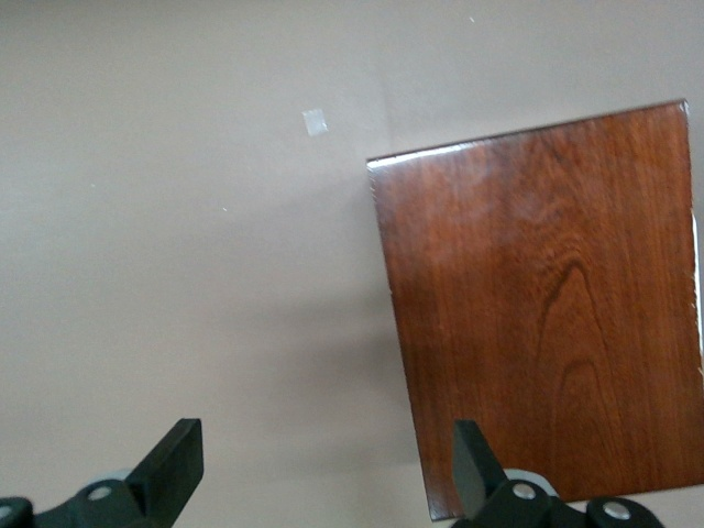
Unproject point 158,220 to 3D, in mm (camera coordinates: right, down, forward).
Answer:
(-266, -65, 575)

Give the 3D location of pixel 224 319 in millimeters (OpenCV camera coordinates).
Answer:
(-182, 71, 594)

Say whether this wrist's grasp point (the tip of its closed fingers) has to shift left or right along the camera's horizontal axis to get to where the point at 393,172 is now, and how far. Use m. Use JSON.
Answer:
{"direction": "right", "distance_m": 0.041}

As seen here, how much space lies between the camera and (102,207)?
1.886 feet

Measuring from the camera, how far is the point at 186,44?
53.5cm

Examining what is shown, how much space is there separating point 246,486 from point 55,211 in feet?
1.57

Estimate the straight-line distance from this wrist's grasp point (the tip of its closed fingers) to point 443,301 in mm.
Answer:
222

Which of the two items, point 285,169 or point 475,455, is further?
point 285,169

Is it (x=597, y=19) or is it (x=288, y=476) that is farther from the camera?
(x=288, y=476)

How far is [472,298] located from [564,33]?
380mm

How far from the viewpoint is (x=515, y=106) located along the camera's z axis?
53.2cm

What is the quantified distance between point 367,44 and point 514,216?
315 mm

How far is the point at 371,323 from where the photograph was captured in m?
0.59

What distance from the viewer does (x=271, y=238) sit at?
572mm

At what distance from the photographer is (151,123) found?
1.815 feet

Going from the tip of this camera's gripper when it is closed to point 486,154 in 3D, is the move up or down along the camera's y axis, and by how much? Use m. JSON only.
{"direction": "up", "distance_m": 0.155}

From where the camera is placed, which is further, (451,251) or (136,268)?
(136,268)

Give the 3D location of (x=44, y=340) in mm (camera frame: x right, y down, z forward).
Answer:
(-450, 104, 612)

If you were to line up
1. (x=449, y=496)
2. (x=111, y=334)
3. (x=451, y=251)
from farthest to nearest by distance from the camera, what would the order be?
(x=111, y=334) → (x=449, y=496) → (x=451, y=251)

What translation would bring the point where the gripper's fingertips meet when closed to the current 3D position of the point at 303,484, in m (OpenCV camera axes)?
(-0.068, 0.260, 0.468)

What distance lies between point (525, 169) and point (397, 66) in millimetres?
266

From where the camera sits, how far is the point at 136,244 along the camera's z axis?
582 millimetres

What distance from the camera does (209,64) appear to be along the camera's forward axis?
21.16 inches

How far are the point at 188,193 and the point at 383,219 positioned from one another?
329mm

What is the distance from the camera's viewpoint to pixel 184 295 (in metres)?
0.59

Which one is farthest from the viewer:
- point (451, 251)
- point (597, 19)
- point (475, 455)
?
point (597, 19)

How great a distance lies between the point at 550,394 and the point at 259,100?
47.1cm
